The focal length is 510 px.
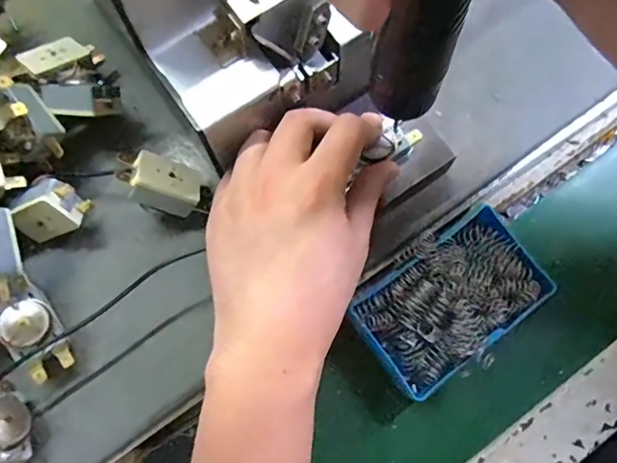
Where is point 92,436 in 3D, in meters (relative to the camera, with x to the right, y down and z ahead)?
(-0.124, 0.118, 0.296)

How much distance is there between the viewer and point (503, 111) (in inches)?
13.47

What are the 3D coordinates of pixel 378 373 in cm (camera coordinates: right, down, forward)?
(4.4, 9.0, 32.8)

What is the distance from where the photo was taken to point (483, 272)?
12.35 inches

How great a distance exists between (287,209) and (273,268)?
28 mm

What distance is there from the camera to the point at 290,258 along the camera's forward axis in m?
0.232

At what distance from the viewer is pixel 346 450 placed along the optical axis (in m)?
0.322

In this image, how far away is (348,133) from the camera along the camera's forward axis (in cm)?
24.9

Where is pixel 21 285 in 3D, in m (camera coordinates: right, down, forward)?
(-0.166, 0.031, 0.297)

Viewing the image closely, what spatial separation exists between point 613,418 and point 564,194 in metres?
0.163

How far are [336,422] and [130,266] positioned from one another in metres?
0.162

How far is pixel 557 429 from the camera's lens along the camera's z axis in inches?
12.60

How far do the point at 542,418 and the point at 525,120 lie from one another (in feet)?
0.631

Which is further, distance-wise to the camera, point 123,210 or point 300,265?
point 123,210

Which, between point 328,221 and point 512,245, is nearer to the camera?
point 328,221

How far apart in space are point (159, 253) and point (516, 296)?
219mm

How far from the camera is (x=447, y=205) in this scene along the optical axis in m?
0.325

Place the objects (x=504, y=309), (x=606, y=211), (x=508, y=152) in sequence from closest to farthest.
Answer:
(x=504, y=309)
(x=508, y=152)
(x=606, y=211)

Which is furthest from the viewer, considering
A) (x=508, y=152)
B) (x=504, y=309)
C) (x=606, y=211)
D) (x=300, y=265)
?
(x=606, y=211)

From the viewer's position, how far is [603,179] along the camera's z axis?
0.386m

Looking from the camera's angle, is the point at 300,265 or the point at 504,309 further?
the point at 504,309

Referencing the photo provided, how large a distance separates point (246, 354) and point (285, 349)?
0.058 feet

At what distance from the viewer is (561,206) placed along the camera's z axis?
1.302ft
